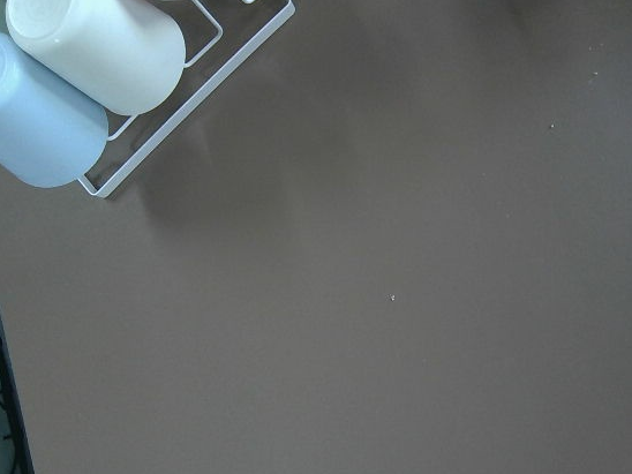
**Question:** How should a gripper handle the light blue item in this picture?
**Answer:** Grip it gently around its sides and lift it clear of its neighbour before moving it away.

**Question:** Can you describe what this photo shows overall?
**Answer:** A mostly empty, plain surface is seen from above, with a few tiny specks on it. In the upper left, a white cup and a pale blue cup rest on a white wire rack. A dark-edged object is partly visible at the lower left edge.

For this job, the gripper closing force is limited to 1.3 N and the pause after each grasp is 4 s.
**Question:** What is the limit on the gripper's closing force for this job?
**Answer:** 1.3 N

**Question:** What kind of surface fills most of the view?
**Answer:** A plain, grey-brown flat surface

**Question:** Compare the depth of the spot at pixel (62,123) and the spot at pixel (358,337); which is closer to the camera? Return JSON.
**Answer:** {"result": "spot at pixel (62,123)"}

